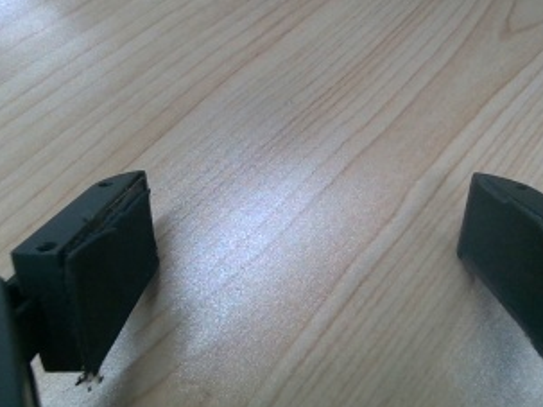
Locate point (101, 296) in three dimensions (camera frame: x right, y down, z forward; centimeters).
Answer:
(-3.1, 1.7, 7.1)

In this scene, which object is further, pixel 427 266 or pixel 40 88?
pixel 40 88

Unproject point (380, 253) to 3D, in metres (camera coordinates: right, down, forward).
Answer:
(0.029, 0.013, 0.103)

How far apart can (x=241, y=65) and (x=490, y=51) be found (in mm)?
86

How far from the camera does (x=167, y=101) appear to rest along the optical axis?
0.405 feet

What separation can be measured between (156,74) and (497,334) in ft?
0.407

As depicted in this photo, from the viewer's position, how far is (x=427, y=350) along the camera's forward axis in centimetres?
9.2

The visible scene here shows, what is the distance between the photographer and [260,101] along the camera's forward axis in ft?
0.405

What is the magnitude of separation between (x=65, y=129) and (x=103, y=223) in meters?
0.061

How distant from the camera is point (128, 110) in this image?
0.122m

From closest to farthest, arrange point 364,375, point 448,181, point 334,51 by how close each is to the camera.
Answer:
point 364,375, point 448,181, point 334,51

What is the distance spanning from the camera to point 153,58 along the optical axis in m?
0.131

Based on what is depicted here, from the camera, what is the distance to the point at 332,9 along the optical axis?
0.140 m

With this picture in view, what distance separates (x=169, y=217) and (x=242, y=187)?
22mm

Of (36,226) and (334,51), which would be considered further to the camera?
(334,51)

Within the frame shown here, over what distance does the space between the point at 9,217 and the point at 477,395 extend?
127 mm

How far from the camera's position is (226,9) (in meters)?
0.140

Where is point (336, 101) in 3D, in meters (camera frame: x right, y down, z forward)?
(0.021, -0.033, 0.123)

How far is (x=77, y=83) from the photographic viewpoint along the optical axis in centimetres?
12.7

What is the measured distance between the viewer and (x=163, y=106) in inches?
4.83

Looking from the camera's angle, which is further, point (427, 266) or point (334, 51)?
point (334, 51)

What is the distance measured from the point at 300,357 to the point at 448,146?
7.5 centimetres

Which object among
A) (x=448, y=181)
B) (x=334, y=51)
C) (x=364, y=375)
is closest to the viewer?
(x=364, y=375)
